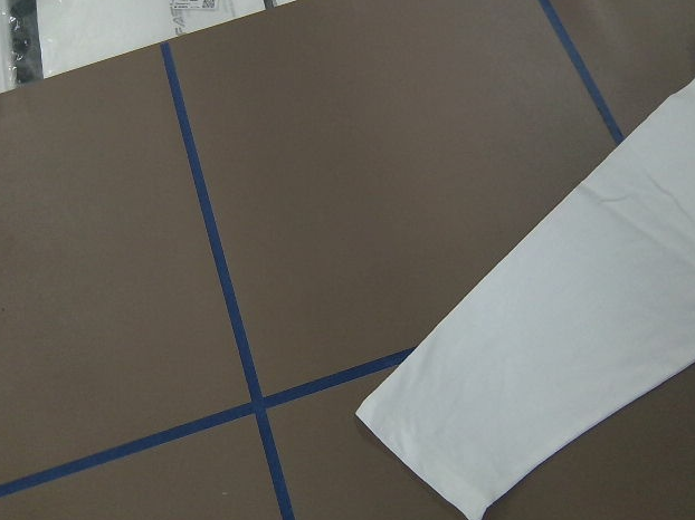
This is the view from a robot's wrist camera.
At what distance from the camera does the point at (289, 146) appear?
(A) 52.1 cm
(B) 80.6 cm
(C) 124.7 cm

A

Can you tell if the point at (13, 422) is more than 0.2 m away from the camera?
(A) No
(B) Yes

B

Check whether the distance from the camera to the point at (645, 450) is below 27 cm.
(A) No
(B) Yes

A

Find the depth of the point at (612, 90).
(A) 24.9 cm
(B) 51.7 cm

B

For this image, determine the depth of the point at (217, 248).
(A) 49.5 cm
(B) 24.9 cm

A

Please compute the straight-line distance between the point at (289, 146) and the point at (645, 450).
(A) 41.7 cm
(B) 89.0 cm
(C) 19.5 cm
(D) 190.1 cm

A

